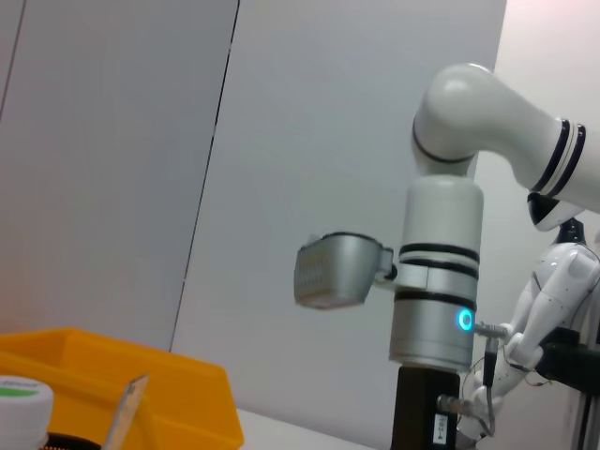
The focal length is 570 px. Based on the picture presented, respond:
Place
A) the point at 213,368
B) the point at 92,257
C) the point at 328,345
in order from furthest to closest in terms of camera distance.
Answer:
the point at 328,345, the point at 92,257, the point at 213,368

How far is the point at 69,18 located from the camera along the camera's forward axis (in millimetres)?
563

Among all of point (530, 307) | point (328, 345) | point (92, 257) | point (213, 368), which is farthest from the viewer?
point (530, 307)

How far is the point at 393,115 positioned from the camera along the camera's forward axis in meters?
0.826

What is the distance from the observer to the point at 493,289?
2.204 m

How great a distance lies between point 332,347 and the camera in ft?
2.687

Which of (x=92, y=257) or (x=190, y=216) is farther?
(x=190, y=216)

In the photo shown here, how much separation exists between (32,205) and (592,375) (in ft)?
5.927

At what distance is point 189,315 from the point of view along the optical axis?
0.869 metres

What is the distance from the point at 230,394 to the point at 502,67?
2.052 m

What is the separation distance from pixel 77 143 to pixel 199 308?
1.147ft

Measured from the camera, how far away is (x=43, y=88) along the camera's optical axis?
546mm

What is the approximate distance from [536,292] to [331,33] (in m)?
1.409

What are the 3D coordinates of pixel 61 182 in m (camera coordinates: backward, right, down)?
(-0.587, -0.237, -0.046)

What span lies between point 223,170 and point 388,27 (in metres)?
0.321

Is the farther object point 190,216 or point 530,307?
point 530,307

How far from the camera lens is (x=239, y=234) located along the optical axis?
86.2cm

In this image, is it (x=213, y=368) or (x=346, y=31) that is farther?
(x=346, y=31)

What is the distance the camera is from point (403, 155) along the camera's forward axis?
819mm

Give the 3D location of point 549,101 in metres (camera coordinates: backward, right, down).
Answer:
(-2.188, 0.971, -0.478)

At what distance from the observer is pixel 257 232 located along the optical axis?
2.809ft

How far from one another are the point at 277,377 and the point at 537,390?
1631mm

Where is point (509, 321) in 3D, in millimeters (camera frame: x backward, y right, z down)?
(-2185, 819, 355)
